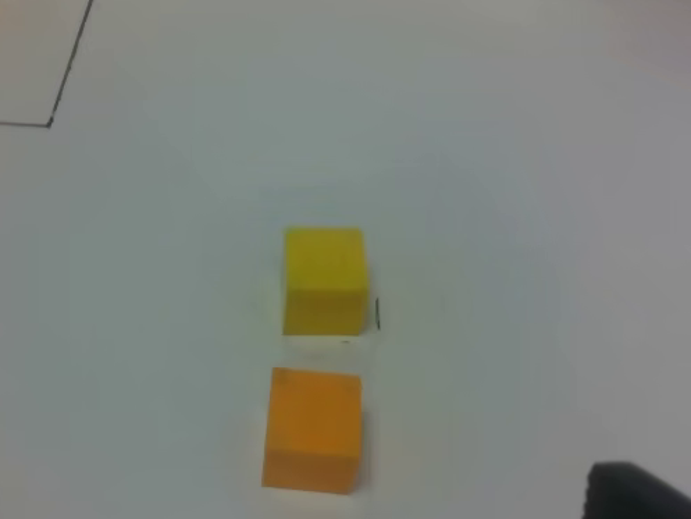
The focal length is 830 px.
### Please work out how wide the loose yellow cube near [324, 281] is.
4 centimeters

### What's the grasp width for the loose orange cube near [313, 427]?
4 centimeters

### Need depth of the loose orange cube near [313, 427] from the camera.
36 centimeters

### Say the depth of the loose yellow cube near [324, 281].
40 centimeters

